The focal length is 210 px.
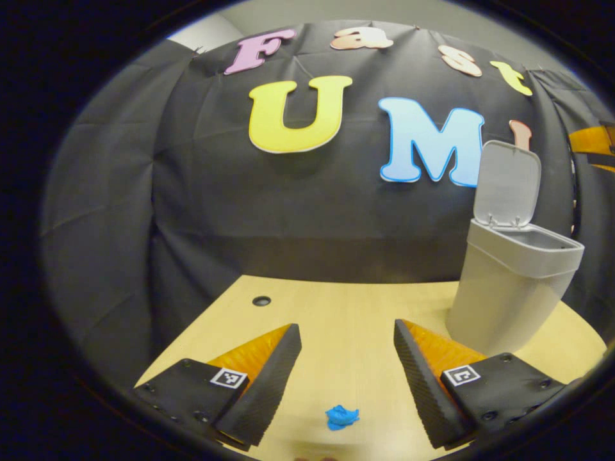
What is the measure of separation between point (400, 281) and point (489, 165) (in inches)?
19.77

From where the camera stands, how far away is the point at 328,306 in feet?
1.698

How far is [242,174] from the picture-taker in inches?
26.04

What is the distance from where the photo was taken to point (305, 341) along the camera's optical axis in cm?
38.5

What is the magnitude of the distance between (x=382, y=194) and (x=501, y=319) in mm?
495

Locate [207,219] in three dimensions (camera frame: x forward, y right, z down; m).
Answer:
(0.734, -0.394, -0.051)

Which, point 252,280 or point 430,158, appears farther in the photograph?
point 252,280

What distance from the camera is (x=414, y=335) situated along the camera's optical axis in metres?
0.098

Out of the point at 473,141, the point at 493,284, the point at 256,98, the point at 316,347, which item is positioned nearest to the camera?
the point at 493,284

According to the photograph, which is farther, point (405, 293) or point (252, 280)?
point (252, 280)

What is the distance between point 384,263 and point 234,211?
21.76 inches

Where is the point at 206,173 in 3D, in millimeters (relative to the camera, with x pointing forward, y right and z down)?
(693, -394, -242)

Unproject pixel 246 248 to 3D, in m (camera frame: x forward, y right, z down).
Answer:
(0.723, -0.222, 0.073)

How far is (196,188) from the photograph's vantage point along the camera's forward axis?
716 mm

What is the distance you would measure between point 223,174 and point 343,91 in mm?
520

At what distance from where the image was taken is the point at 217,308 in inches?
19.69

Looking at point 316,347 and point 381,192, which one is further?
point 381,192

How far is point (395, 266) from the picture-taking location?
61.8 centimetres

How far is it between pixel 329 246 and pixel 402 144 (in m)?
0.433

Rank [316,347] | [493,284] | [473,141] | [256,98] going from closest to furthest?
[493,284] → [316,347] → [473,141] → [256,98]

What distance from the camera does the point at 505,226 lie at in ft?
1.049

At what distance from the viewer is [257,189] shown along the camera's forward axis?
0.661 metres

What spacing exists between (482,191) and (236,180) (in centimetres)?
72.3
